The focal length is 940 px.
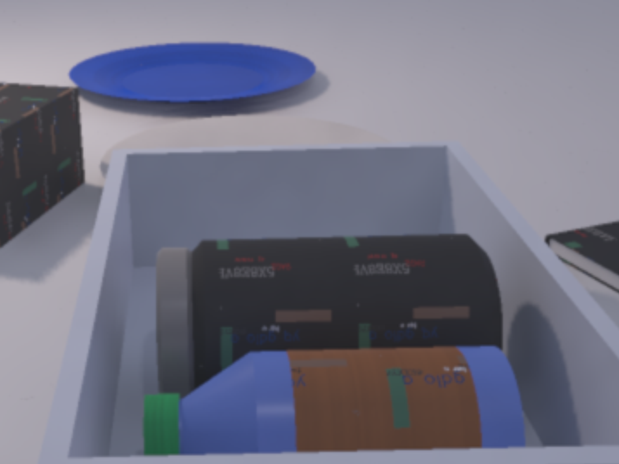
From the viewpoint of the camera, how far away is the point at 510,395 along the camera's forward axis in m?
0.341

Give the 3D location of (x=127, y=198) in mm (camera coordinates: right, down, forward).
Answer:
(-103, -19, 524)

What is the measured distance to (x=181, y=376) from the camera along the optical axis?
0.383m

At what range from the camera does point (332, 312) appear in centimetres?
38.3

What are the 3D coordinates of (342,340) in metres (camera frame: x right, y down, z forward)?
(0.013, 0.044, 0.383)

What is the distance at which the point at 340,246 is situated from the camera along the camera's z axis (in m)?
0.404

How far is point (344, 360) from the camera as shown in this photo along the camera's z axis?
34.8 cm

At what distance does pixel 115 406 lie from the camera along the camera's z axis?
0.421 m

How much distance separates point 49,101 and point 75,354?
349mm

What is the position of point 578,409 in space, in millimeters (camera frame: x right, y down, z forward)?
(101, 68, 371)

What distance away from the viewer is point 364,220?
1.842ft

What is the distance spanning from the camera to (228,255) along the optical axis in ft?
1.292

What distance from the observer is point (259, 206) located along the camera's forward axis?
55.0 cm
